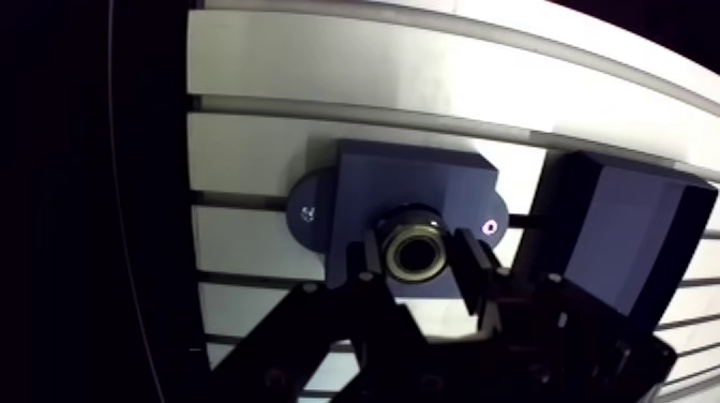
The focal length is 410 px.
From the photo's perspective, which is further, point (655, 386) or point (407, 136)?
point (407, 136)

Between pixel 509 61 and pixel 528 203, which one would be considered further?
pixel 528 203

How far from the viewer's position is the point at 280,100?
0.634ft

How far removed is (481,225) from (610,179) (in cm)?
9.8

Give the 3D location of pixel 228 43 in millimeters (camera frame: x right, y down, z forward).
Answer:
(-53, -74, 173)

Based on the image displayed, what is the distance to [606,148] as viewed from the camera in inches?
8.27

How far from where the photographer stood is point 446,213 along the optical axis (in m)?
0.190

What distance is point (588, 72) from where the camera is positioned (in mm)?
187

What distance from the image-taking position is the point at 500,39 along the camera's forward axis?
0.186 meters

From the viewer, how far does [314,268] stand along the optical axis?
22.8 cm

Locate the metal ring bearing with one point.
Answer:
[415,245]

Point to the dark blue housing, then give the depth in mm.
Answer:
[413, 198], 186 mm

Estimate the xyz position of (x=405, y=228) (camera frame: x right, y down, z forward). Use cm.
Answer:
(2.6, 1.0, 17.4)

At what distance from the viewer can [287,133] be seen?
0.194 m

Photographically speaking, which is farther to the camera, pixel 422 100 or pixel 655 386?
pixel 422 100

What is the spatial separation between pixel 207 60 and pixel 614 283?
0.294 meters

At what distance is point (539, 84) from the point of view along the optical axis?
189 mm

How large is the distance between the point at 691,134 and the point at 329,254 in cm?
25.8

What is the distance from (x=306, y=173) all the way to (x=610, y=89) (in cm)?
17.7
